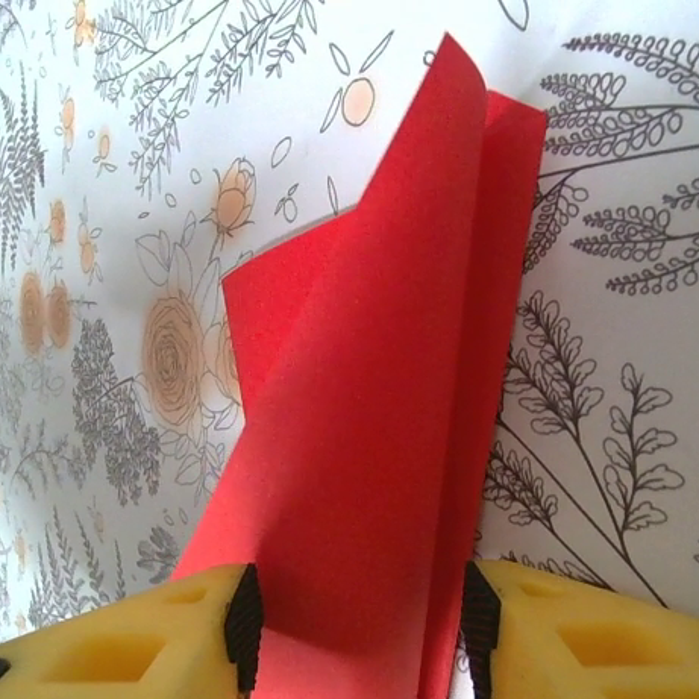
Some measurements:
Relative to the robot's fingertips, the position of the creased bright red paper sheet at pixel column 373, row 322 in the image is higher.
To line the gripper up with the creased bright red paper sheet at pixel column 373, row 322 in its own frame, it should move 0.1 cm to the right and 4.1 cm up.
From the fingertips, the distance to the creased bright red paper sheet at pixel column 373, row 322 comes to 4.2 cm.
